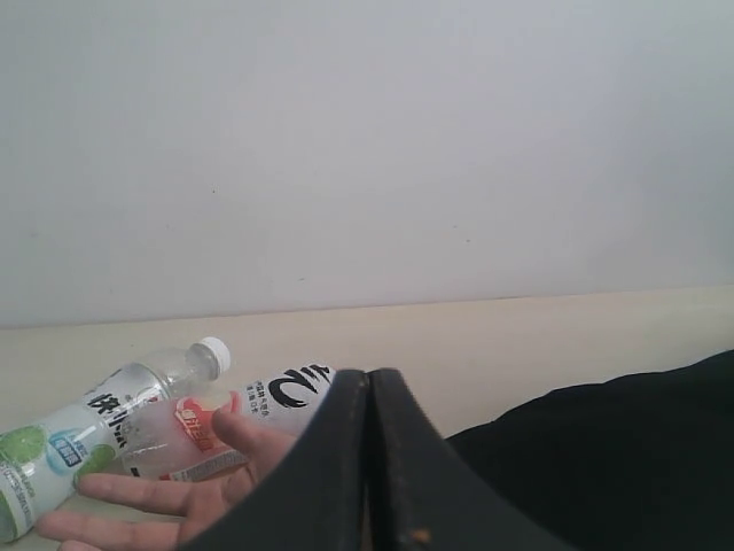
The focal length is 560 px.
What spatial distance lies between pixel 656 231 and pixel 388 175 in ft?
1.034

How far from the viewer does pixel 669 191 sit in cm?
63.3

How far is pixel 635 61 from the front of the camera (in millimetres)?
578

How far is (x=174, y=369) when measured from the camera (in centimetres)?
49.8

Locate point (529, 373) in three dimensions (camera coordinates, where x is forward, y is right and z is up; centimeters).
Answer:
(52.3, 15.1, -10.8)

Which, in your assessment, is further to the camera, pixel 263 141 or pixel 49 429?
pixel 263 141

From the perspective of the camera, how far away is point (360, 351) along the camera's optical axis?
0.582 m

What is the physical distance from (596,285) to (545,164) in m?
0.168

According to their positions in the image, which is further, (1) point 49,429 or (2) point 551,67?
(2) point 551,67

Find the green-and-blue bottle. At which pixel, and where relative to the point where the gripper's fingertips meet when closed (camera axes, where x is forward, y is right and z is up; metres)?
(103,419), offset (0.315, -0.199, -0.093)

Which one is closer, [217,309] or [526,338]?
[526,338]

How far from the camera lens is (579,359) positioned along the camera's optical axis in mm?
537

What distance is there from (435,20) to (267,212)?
0.884ft

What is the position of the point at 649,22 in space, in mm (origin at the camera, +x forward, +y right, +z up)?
(564, 280, 231)

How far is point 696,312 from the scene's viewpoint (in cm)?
61.0

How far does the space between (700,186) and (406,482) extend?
0.672 metres

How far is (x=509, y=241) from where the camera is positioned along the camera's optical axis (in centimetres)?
65.7

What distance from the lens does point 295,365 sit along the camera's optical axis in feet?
1.868
